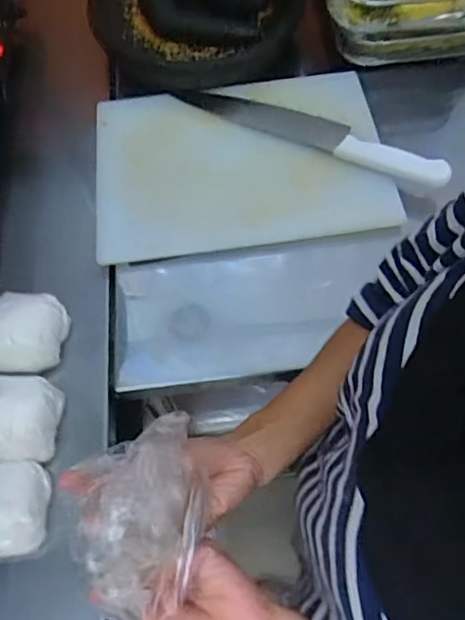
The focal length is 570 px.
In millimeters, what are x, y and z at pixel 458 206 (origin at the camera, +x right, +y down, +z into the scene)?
(153, -70, 381)

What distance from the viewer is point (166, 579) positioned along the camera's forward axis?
0.339 m

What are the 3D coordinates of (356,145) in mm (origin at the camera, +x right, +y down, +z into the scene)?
(144, -192, 653)

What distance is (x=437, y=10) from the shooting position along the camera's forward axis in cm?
65.4

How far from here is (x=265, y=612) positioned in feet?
1.134

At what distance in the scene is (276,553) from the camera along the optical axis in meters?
1.243

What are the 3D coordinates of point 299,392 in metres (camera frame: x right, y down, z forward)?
(0.053, 0.065, 0.456)

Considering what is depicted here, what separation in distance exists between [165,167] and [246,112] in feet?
0.412

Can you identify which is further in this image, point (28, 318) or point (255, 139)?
point (255, 139)

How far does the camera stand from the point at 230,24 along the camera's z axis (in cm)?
73.5

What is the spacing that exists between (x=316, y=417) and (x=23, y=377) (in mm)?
293

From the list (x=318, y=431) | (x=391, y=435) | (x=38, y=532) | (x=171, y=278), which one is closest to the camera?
(x=391, y=435)

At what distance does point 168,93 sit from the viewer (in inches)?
28.73

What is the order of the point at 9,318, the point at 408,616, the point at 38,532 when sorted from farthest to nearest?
the point at 9,318, the point at 38,532, the point at 408,616

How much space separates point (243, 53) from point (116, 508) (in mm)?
591

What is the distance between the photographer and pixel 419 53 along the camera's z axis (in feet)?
2.375

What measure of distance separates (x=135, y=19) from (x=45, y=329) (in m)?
0.450

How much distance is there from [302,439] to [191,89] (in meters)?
0.495

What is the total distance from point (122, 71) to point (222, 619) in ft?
2.058

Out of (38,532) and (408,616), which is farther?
(38,532)

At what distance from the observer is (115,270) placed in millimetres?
638

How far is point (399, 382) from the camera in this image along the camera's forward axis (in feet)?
1.021

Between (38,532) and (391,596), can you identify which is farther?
(38,532)
